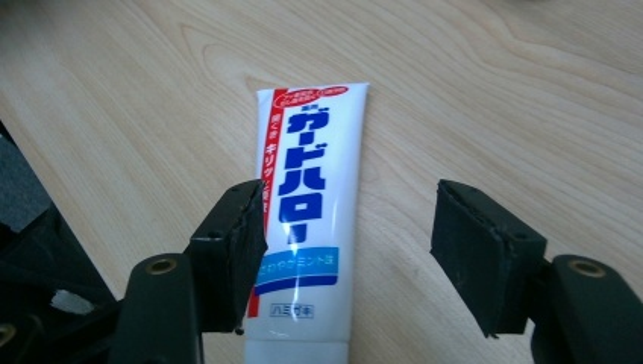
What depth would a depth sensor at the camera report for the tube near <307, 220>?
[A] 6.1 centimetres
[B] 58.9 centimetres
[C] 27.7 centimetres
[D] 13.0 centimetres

D

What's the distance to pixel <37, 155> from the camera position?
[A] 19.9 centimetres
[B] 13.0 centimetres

A

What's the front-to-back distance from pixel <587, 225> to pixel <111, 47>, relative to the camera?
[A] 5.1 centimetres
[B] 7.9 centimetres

B

